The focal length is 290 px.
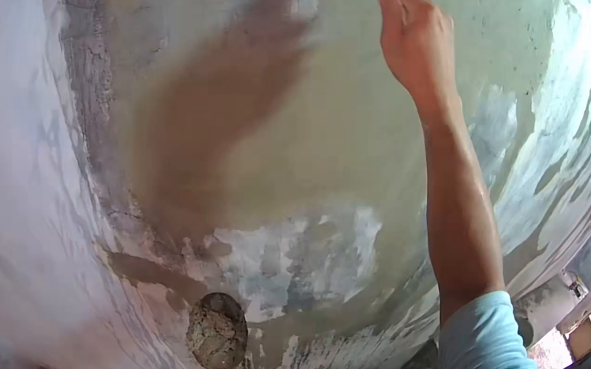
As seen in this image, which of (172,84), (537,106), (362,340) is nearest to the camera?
(172,84)

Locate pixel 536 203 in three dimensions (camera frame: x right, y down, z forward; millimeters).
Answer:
(894, 91, 784)

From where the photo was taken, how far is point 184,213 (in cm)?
51.1

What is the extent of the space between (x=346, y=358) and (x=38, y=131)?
1445mm

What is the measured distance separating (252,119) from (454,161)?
0.284 meters

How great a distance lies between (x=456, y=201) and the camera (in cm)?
26.5

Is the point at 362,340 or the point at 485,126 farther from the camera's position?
the point at 362,340

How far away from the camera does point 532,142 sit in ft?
1.911

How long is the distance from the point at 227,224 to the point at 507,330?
49.3cm

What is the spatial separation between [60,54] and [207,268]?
53.2 cm

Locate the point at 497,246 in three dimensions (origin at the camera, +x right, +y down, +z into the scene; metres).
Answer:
(0.235, 0.077, 0.269)

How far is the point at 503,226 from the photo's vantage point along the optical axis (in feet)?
2.577

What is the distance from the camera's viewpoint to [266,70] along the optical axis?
14.69 inches

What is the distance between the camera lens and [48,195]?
42.1 centimetres

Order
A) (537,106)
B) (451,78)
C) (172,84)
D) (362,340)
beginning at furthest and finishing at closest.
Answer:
(362,340) > (537,106) > (172,84) > (451,78)

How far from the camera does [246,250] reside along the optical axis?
60.2cm

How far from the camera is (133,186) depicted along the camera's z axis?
17.80 inches

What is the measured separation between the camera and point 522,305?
144.9 cm

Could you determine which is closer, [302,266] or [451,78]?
[451,78]

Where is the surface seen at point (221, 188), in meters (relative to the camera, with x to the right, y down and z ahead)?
(-0.128, 0.007, 0.490)

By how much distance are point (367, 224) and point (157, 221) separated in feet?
1.448

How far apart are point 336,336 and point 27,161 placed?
3.635 ft

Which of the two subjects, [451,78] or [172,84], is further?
[172,84]
